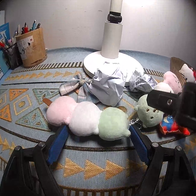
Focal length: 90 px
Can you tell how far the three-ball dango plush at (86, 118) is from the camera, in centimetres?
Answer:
It's roughly 10.6 centimetres from the lens.
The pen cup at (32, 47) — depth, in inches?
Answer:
About 7.5 inches from the camera.
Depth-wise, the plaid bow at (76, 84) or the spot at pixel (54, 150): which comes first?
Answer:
It's the spot at pixel (54, 150).
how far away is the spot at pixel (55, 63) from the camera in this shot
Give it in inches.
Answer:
I'd say 9.5 inches.
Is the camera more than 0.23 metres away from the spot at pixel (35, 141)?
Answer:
no
